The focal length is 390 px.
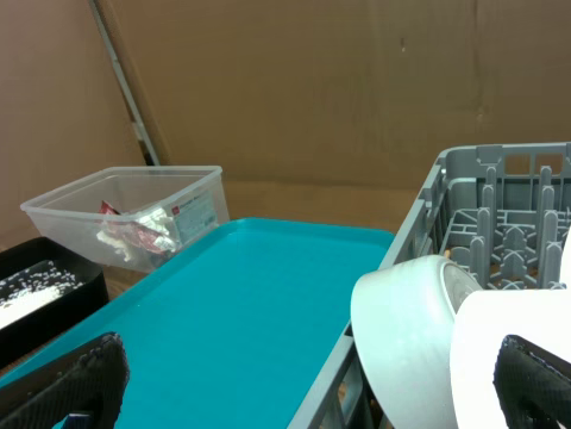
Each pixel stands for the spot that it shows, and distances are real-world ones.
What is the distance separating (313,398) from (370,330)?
0.045 m

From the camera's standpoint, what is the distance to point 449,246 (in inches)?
16.39

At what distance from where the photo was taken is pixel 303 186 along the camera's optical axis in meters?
0.761

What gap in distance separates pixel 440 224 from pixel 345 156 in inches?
12.89

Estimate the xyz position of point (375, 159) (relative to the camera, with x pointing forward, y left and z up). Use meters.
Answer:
(0.671, -0.159, 0.097)

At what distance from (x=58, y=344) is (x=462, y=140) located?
1.936 ft

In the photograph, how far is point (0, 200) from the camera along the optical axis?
2.927 feet

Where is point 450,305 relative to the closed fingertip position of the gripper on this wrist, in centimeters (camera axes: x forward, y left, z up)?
(8.0, -7.1, -0.8)

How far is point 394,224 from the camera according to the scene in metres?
0.546

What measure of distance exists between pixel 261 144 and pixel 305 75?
19.4cm

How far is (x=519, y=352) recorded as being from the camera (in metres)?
0.082

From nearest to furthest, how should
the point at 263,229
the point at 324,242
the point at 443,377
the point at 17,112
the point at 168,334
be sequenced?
1. the point at 443,377
2. the point at 168,334
3. the point at 324,242
4. the point at 263,229
5. the point at 17,112

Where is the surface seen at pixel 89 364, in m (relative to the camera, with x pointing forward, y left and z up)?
(0.083, 0.041, -0.031)

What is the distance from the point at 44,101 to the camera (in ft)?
3.122

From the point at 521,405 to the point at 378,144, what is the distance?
0.604 metres

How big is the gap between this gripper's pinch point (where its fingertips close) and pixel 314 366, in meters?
0.260

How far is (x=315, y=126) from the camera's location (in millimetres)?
714

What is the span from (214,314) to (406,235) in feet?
0.780

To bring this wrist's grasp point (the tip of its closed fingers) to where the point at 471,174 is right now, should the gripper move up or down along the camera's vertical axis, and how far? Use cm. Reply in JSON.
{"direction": "up", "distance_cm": 8.5}

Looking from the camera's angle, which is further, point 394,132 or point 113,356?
point 394,132

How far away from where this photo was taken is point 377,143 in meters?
0.652

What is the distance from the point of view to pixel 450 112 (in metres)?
0.559

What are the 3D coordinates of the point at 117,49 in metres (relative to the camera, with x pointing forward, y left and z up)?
(1.002, 0.426, 0.420)

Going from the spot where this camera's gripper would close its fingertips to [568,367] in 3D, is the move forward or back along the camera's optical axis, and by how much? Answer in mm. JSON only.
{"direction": "back", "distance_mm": 24}

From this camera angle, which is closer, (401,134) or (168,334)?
(168,334)

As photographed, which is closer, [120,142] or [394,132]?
[394,132]

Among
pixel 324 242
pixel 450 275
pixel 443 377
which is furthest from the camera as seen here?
pixel 324 242
